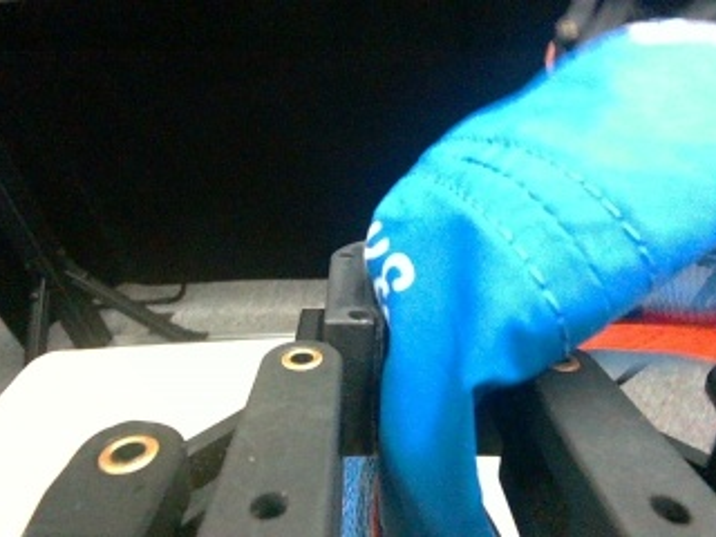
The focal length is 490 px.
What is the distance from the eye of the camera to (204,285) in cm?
175.7

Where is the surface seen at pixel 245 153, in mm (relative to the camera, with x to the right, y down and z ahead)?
(-319, -325, 1369)

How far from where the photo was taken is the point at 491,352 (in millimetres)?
68

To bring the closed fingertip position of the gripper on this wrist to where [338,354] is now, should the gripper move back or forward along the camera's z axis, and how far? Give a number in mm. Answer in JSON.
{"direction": "back", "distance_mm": 39}

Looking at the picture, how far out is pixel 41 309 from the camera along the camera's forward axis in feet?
4.468

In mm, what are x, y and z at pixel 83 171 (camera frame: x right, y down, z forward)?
(-814, -289, 1432)

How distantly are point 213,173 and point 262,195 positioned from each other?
0.505 feet

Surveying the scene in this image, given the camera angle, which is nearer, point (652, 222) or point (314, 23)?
point (652, 222)

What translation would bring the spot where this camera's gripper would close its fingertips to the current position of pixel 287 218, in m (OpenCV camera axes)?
(-0.225, -0.161, 1.373)

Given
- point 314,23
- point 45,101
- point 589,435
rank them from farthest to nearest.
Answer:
point 45,101 → point 314,23 → point 589,435

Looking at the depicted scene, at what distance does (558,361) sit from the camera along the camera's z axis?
0.076 metres

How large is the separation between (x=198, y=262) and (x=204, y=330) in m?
0.229

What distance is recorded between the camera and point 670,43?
86 millimetres

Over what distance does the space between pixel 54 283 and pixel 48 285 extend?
0.071 feet

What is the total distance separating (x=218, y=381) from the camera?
0.492m

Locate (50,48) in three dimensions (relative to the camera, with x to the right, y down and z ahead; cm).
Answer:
(-78.6, -56.4, 122.8)

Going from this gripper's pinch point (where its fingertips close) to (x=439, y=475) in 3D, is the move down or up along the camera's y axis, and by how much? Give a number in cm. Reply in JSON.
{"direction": "down", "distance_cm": 2.4}

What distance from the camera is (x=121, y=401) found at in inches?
19.13

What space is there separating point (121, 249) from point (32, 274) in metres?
0.294

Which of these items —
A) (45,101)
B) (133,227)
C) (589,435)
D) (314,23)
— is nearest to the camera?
(589,435)

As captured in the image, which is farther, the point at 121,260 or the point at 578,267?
the point at 121,260

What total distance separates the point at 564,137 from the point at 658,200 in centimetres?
2.6

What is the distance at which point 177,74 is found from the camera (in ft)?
4.113

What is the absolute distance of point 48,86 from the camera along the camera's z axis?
50.64 inches

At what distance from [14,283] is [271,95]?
0.882 metres

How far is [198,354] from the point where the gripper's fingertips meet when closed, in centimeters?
46.6

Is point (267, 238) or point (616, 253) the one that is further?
point (267, 238)
